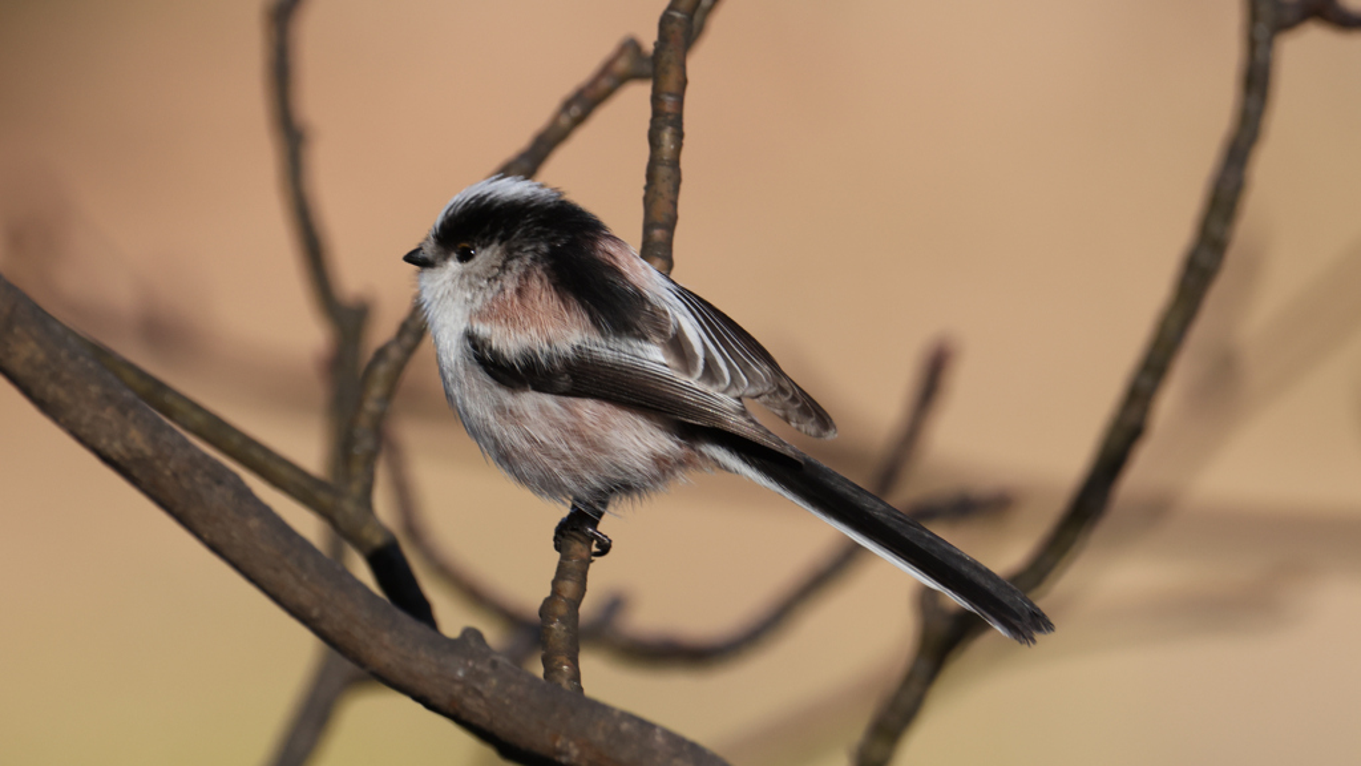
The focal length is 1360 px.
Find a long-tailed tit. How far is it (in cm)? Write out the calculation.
Location: (634, 384)
Edges: (416, 249), (1047, 631)
Apparent size = sqrt((1047 - 416)^2 + (631 - 249)^2) = 738 px
Real size: about 13.3 cm
Distance from the camera = focal length * real size / apparent size = 1360 * 13.3 / 738 = 24.5 cm
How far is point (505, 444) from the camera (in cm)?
25.2
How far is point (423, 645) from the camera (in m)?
0.173
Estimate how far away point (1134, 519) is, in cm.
33.1
